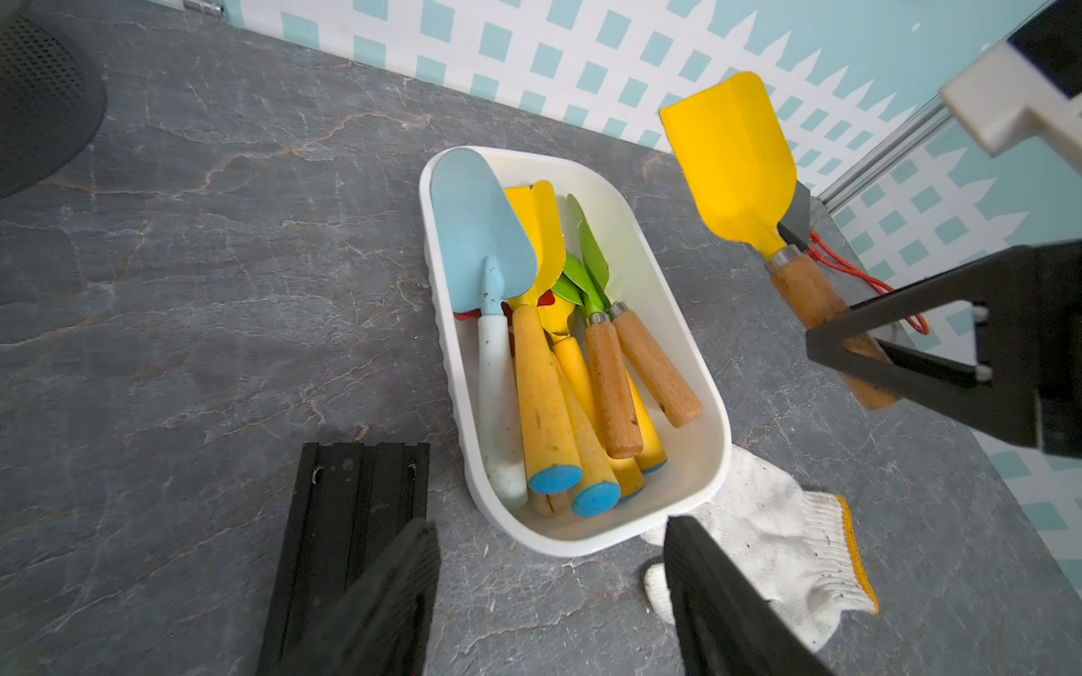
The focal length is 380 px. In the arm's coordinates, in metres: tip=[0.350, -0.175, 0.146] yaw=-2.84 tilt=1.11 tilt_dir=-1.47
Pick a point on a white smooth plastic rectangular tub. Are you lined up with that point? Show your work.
White smooth plastic rectangular tub: pixel (634, 257)
Spot straight below the gripper: (450, 573)
Offset right in the picture ≈ 0.101 m
Offset up in the picture ≈ 0.193 m
Picture right, in the arm's axes = (cos(yaw), sin(yaw)) = (cos(-2.84), sin(-2.84)) = (-0.955, -0.297)
Picture up, in the arm's axes = (-sin(yaw), cos(yaw)) = (0.297, -0.955)
Move = offset right × picture right + offset up × picture up = 0.101 × (-0.955, -0.297) + 0.193 × (0.297, -0.955) = (-0.039, -0.214) m
New position = tip + move = (0.350, -0.175) + (-0.039, -0.214) = (0.311, -0.389) m
Distance to move = √((-0.039)² + (-0.214)²) = 0.218 m
Lined up (within 0.02 m)? 0.218 ≥ 0.02, so no
